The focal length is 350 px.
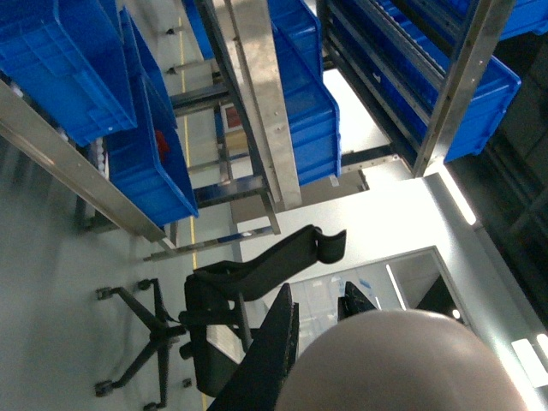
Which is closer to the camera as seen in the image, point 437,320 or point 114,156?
point 437,320

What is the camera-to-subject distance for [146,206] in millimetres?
1210

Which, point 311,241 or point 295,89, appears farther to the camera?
point 311,241

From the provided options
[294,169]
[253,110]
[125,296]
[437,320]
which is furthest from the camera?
[125,296]

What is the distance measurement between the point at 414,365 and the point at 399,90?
141.9 cm

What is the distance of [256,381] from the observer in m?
0.070

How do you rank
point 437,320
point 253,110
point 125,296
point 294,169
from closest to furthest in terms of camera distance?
point 437,320, point 253,110, point 294,169, point 125,296

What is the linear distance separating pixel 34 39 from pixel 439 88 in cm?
106.5

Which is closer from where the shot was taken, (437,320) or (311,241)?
(437,320)

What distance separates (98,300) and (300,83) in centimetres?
113.0

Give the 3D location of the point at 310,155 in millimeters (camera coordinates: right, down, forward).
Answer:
(90, -195, 1155)

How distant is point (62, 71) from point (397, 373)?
0.938 metres

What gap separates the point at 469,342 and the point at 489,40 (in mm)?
1025

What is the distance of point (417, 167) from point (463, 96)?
37.0cm

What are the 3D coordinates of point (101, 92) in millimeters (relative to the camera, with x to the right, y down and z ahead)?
(-440, -292, 827)

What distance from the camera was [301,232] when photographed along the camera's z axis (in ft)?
5.233

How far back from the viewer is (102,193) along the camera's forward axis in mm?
1054

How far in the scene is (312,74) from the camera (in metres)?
1.061

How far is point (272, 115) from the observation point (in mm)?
927

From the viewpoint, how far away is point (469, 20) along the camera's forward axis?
811 millimetres

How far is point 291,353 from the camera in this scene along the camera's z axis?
83 millimetres

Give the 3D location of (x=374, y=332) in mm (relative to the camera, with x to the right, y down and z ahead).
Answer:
(18, 24, 69)

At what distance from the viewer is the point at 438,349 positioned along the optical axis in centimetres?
6.3
